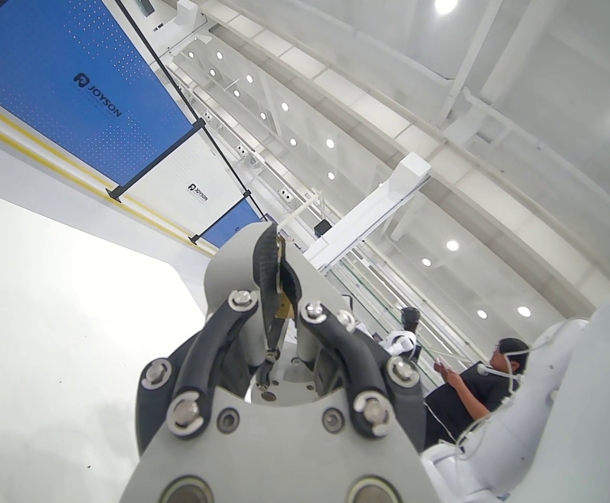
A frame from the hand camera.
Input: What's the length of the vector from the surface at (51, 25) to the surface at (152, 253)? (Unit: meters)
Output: 1.681
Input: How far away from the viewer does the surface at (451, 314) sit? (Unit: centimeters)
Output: 707.3
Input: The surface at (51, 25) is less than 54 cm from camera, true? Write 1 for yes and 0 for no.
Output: 0
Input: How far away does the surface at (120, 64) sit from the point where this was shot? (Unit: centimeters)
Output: 154.0
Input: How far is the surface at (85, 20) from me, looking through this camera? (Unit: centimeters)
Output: 123.2
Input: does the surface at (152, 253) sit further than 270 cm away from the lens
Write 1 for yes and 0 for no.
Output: 0
